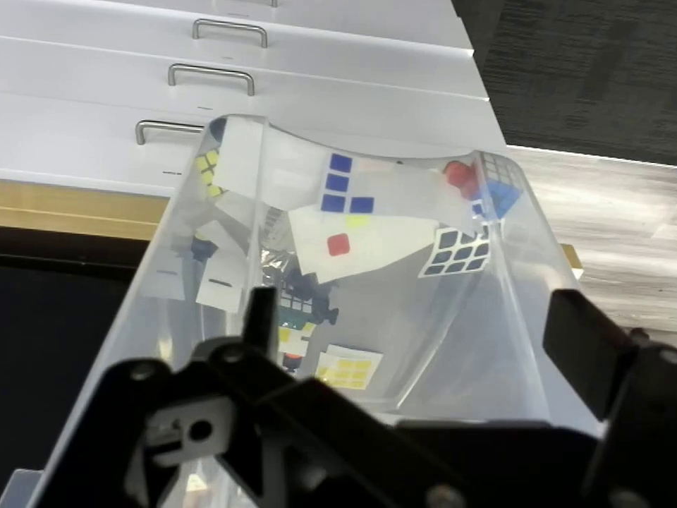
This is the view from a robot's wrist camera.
Prompt: Of the surface at x=621, y=288 and the surface at x=291, y=142, which is a longer way from the camera?
Response: The surface at x=621, y=288.

Prompt: Estimate the camera's range to the surface at x=339, y=459. Measure in cm.
Response: 7.9 cm.

Prompt: What's the range from the camera to the surface at x=101, y=146 (cm)?
Response: 55.3 cm.

Prompt: How far is the surface at x=101, y=146 located from the surface at x=597, y=80 (cm)?
Response: 126.2 cm.

Prompt: Which is at less depth: the surface at x=199, y=165 or the surface at x=597, y=80?
Response: The surface at x=199, y=165.

Prompt: How far is it from the surface at x=199, y=165 over to the surface at x=621, y=288 (cm)?
Response: 194.0 cm.

Prompt: Report the depth value at the surface at x=470, y=438. Measure in cm.
Response: 9.4 cm.

